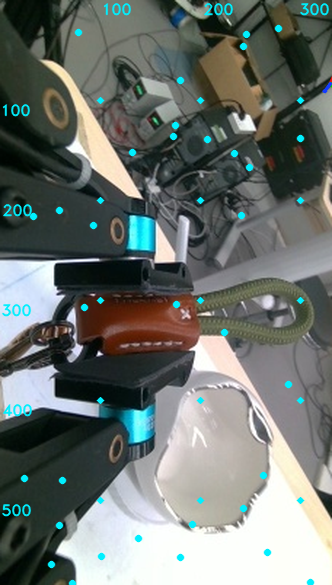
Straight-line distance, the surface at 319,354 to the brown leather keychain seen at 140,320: 2649 mm.
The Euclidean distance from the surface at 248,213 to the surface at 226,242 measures 424 mm.
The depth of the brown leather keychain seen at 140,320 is 97 mm.
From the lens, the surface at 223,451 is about 327 mm away.
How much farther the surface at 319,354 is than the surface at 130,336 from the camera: 2318 mm.
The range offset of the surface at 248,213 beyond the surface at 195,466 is 1684 mm.
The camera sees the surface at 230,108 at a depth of 1504 mm.
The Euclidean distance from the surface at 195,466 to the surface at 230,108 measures 1613 mm.
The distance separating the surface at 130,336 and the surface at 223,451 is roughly 286 mm.
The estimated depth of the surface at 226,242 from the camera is 1708 mm.
